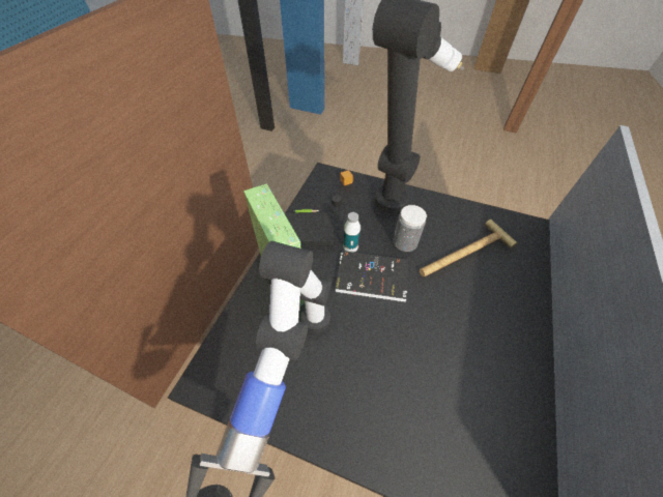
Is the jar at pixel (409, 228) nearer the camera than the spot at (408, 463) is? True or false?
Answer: False.
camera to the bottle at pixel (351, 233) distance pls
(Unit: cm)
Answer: 96.6
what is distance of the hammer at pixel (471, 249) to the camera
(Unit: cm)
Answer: 102.0
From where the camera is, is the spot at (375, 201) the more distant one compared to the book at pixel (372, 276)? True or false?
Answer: True.
